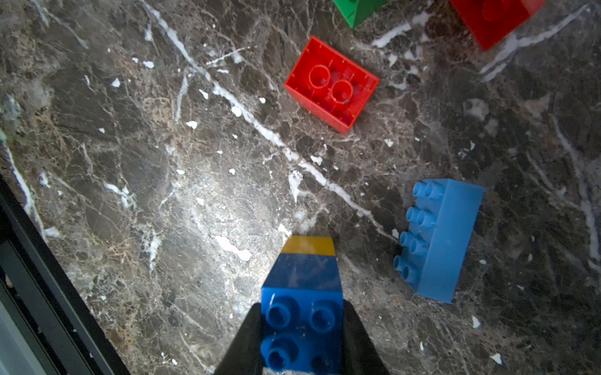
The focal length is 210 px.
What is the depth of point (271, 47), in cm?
15.1
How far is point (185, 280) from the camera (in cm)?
16.9
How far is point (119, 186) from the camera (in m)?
0.169
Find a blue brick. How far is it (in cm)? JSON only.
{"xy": [441, 217], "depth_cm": 11.7}
